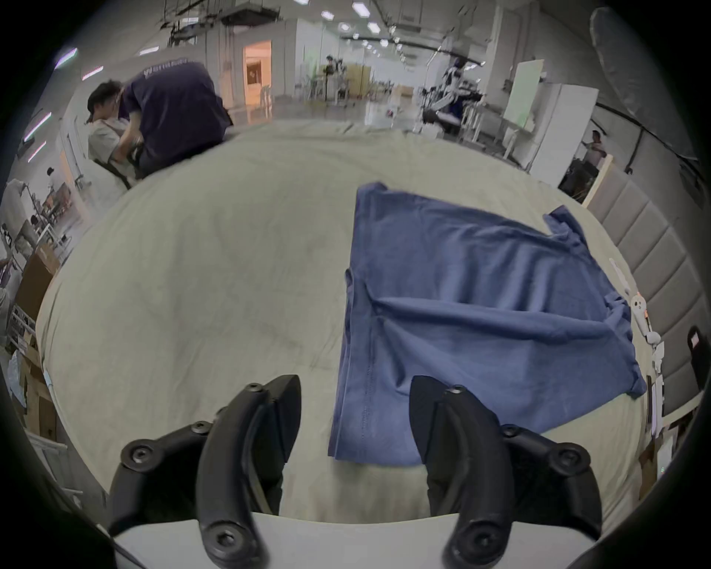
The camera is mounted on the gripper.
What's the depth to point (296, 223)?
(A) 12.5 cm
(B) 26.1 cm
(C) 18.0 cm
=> B
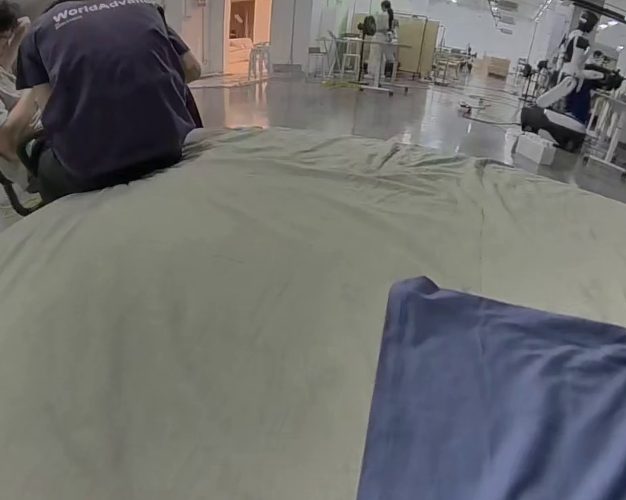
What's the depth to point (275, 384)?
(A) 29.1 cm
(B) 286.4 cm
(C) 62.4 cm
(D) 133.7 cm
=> A
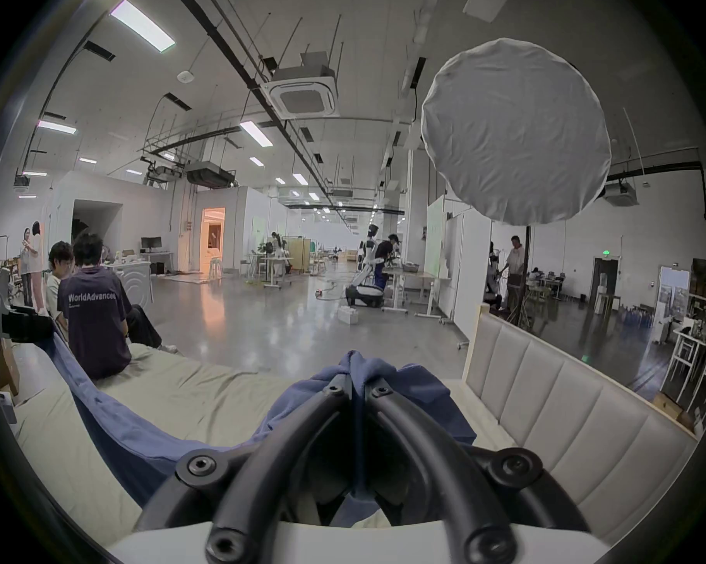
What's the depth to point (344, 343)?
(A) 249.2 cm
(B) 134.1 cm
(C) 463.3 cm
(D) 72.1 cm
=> A
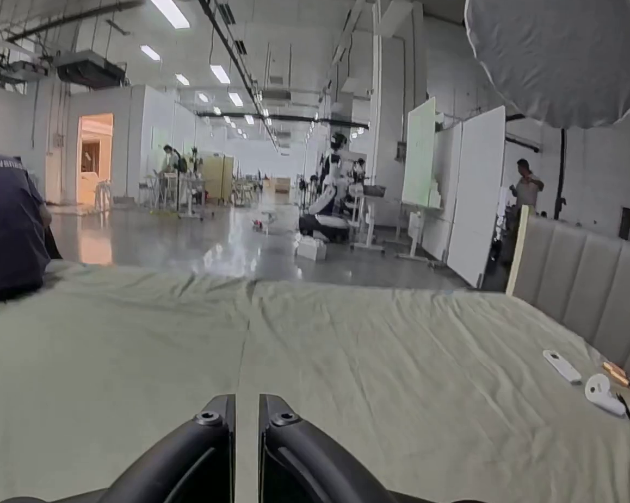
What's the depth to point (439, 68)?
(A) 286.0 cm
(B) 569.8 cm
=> B
